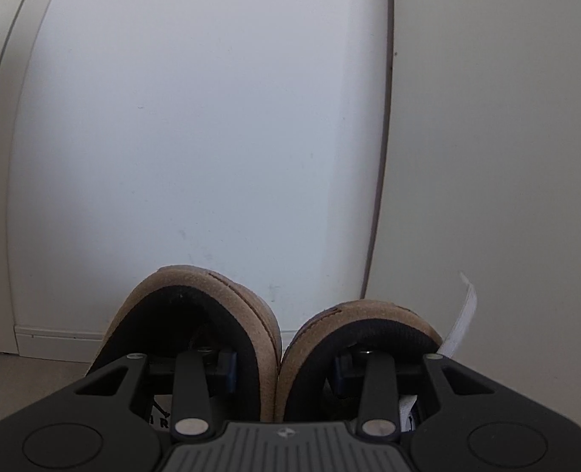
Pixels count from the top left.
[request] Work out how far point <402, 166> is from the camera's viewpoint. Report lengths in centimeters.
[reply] Roughly 60.5 centimeters
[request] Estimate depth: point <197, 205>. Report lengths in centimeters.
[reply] Roughly 51.5 centimeters
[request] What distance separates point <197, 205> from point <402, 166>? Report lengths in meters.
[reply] Roughly 0.401 meters
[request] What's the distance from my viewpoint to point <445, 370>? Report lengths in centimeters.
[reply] Roughly 7.5 centimeters
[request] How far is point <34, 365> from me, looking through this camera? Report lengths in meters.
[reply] Roughly 0.402 meters
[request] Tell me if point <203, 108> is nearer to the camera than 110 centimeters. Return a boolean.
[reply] True
